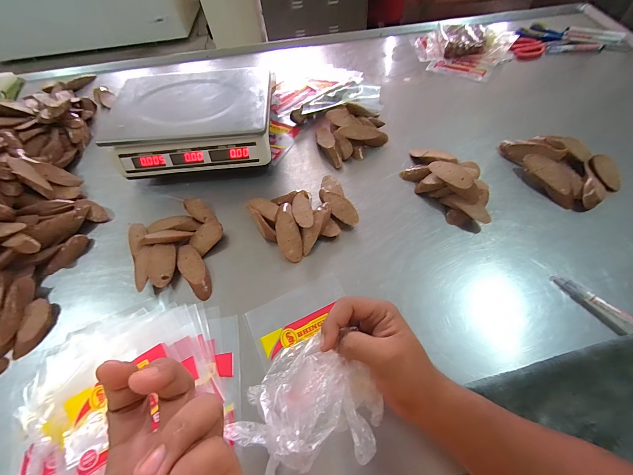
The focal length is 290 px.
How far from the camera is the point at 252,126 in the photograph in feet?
1.76

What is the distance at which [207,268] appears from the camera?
0.50 metres

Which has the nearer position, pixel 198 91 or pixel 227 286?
pixel 227 286

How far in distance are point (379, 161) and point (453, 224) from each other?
20.4 cm

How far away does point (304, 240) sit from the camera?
0.50m

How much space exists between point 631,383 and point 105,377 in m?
0.55

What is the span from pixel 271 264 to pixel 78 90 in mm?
891

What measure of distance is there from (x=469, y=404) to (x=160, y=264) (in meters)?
0.47

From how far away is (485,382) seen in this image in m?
0.36

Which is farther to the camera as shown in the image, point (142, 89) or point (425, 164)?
point (142, 89)

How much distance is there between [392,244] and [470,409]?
0.869 ft

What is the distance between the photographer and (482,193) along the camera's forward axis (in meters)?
0.50

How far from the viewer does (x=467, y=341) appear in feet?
1.35

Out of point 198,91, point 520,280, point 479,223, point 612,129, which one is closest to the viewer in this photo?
point 520,280

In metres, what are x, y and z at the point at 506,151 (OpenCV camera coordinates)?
(0.373, -0.168, 0.572)

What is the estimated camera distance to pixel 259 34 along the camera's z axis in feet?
6.24

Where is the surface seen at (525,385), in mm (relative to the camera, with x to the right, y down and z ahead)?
(256, 181, 357)

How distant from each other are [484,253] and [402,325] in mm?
268

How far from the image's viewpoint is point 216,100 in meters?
0.60

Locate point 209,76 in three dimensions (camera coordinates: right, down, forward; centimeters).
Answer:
(-24.4, -36.6, 66.3)

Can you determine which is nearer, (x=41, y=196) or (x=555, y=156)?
(x=555, y=156)

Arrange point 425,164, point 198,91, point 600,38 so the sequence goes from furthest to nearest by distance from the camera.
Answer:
1. point 600,38
2. point 198,91
3. point 425,164

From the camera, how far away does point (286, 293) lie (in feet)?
1.53
